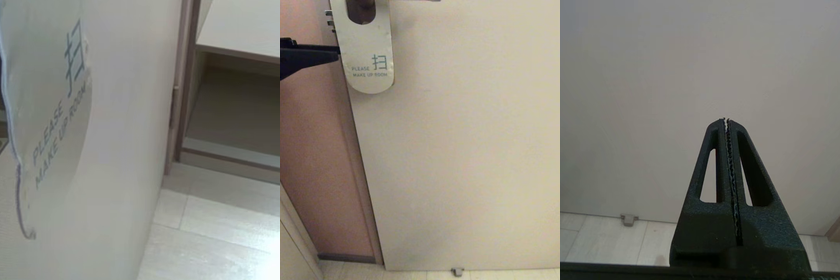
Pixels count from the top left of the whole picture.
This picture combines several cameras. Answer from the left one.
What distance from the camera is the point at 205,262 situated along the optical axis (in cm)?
119.1

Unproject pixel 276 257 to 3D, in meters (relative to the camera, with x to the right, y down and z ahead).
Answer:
(0.335, 0.293, 1.213)

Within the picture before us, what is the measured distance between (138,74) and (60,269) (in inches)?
12.87

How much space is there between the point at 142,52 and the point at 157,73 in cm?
19.8

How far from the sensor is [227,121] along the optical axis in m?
1.53

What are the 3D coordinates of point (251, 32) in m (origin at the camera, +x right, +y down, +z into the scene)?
(0.297, -0.292, 1.288)

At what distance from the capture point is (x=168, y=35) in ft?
3.15

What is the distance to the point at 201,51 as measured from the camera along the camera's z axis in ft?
4.42

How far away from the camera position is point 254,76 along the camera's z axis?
1.72m

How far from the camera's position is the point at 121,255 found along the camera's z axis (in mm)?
856

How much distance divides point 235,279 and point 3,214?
947mm

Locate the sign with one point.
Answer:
[41,32]

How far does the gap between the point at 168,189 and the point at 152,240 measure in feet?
0.61

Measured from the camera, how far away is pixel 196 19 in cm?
115.1

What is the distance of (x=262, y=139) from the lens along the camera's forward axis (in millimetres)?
1476
